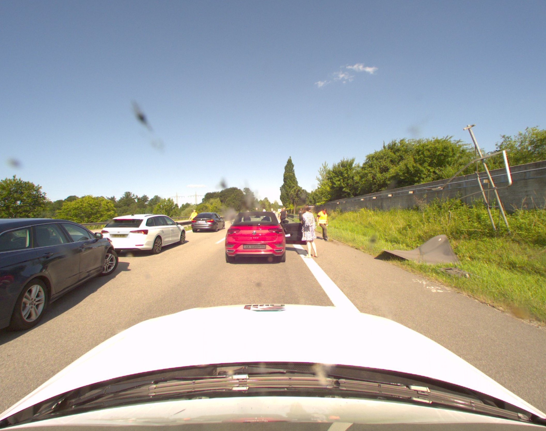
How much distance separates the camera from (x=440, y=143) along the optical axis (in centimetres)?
1626

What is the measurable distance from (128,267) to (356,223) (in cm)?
1632

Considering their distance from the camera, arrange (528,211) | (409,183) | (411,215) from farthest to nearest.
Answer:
1. (409,183)
2. (411,215)
3. (528,211)

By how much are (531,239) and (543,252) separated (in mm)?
809

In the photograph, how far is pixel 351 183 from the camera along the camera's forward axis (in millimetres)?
28762

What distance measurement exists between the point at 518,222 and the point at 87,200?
1920 inches

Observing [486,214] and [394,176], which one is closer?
[486,214]

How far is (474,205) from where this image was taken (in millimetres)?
10292

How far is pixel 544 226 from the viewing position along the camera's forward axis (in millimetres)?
7153

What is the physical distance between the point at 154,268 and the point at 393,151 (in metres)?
22.4

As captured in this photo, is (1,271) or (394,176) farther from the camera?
(394,176)

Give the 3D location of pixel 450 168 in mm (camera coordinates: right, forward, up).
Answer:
(10958, 15980, 2876)

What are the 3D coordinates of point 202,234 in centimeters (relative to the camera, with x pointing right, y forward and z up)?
(-477, 1668, -126)

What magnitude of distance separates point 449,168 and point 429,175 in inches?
39.8

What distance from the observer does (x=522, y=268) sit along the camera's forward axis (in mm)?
6416

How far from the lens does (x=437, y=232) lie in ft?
34.7

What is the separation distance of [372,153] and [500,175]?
45.0ft

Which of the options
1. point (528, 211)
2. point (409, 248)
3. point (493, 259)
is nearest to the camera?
point (493, 259)

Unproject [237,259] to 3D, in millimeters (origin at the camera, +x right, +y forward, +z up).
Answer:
(-1074, 7519, -1304)

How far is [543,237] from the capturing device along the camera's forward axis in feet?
22.7

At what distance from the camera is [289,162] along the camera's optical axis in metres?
64.9

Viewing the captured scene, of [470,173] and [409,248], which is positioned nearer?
[409,248]

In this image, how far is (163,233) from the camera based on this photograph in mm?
9505
